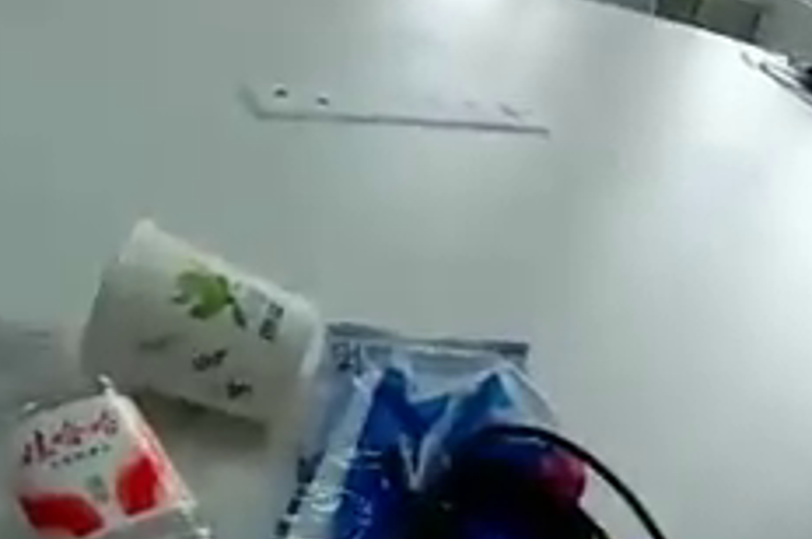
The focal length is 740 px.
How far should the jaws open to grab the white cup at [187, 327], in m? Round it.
~0.06m
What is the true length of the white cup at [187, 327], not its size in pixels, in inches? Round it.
~3in
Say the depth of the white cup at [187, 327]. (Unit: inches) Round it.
~11in
